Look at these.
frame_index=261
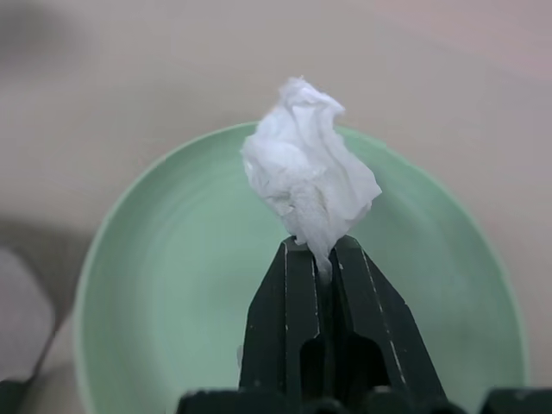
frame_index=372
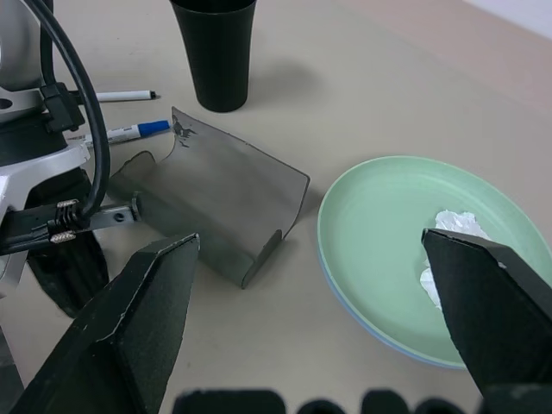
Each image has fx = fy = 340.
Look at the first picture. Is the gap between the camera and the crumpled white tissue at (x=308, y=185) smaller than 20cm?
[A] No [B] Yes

[B] Yes

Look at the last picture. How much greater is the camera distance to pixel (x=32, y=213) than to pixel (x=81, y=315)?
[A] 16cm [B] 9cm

[B] 9cm

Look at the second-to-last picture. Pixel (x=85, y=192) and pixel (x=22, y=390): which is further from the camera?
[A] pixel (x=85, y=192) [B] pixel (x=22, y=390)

[A] pixel (x=85, y=192)

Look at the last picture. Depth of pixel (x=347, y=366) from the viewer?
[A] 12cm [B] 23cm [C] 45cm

[B] 23cm

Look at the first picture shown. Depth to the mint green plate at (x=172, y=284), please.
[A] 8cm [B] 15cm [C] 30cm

[B] 15cm

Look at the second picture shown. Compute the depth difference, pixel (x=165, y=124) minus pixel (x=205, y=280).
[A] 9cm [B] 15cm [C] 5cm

[A] 9cm

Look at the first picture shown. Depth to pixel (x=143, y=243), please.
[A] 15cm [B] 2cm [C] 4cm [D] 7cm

[A] 15cm

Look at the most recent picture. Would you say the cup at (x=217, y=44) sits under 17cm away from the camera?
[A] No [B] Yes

[A] No

